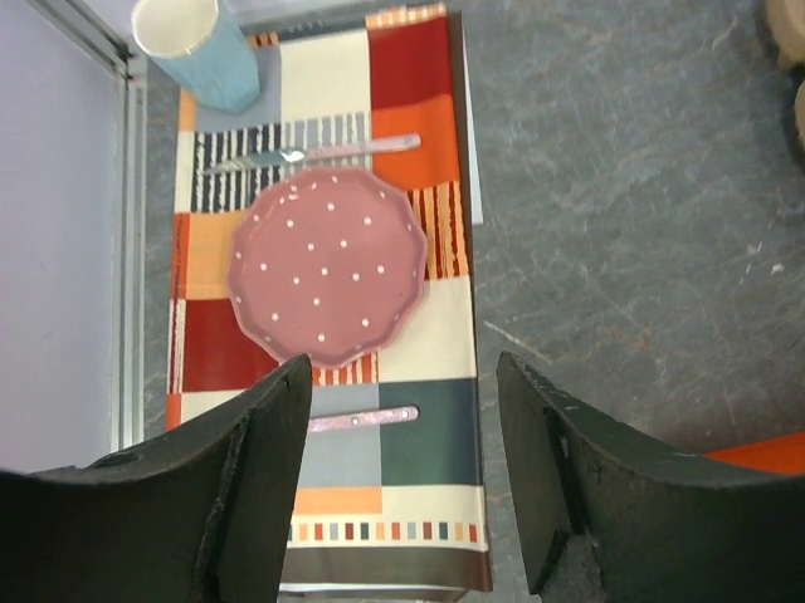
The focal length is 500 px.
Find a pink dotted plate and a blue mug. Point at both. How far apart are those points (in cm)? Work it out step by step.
Pink dotted plate: at (327, 266), depth ~ 47.4 cm
Blue mug: at (198, 48), depth ~ 42.3 cm
Difference across the image ~ 21.4 cm
Depth difference = 47.4 - 42.3 = 5.1 cm
Distance = sqrt(difference across the image**2 + depth difference**2) = sqrt(21.4**2 + 5.1**2) = 22.0 cm
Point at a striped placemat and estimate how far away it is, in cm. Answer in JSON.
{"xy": [428, 341], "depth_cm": 45.5}
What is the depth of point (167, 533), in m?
0.061
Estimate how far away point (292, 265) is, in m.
0.480
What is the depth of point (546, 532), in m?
0.099
